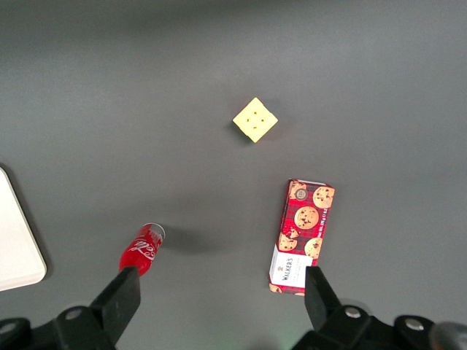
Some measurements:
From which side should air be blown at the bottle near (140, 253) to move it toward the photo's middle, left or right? left
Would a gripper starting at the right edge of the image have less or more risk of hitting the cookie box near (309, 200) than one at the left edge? more
